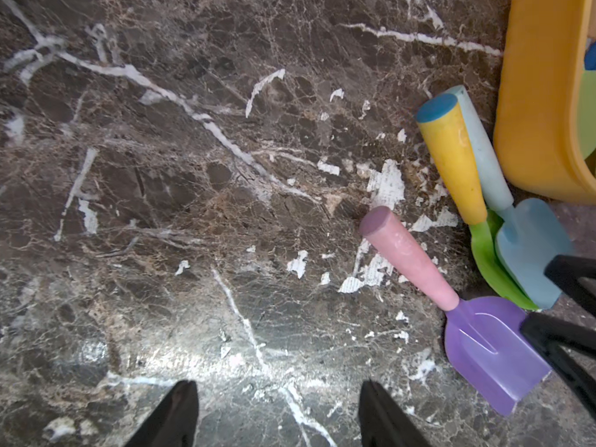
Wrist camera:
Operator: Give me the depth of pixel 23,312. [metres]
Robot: 0.157 metres from the camera.
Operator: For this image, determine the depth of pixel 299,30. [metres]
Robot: Maybe 0.210 metres.
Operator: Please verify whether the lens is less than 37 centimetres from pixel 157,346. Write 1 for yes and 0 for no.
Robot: 1
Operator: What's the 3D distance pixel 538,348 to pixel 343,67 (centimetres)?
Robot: About 20.4 centimetres apart.
